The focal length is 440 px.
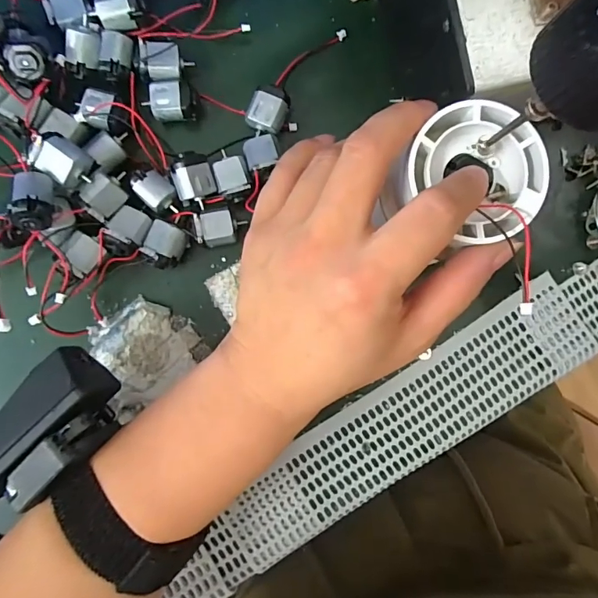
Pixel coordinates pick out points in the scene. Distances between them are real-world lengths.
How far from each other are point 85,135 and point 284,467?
0.20 m

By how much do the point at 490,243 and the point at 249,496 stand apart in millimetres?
184

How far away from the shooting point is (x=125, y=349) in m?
0.24

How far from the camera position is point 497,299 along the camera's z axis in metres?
0.25

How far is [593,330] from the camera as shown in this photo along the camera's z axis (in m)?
0.24

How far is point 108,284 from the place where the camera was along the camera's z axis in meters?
0.24

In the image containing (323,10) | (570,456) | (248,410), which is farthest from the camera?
(570,456)

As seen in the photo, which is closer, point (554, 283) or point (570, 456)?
point (554, 283)

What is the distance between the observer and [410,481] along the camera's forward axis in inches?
12.27

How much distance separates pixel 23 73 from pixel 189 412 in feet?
0.57

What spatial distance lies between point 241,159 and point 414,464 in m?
0.19

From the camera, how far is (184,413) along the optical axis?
181 mm

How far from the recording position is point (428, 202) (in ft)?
0.45

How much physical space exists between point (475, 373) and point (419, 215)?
0.471 feet

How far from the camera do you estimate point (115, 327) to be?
0.24 m

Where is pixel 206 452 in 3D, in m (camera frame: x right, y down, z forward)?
(-0.035, 0.059, 0.174)

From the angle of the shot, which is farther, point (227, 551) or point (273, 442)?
point (227, 551)

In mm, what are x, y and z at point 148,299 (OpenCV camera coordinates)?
(-81, 0, 243)

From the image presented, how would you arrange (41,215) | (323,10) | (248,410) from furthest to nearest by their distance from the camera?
(323,10) > (41,215) > (248,410)

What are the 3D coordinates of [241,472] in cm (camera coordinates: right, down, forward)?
(-2.4, 7.2, 18.7)

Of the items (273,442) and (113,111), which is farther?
(113,111)

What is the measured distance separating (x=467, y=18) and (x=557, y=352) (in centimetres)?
18.1

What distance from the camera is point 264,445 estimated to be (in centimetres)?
18.3
